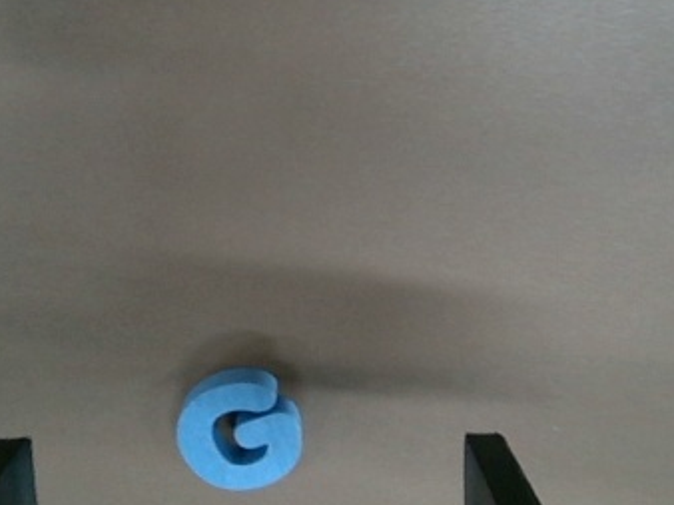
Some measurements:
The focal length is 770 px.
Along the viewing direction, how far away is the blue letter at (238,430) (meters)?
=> 0.196
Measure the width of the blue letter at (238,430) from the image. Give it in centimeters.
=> 3.2
